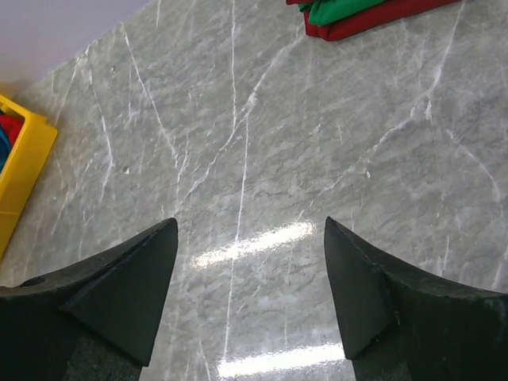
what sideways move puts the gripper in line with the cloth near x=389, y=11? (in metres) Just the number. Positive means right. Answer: 0.150
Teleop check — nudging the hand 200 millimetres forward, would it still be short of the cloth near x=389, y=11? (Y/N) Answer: Y
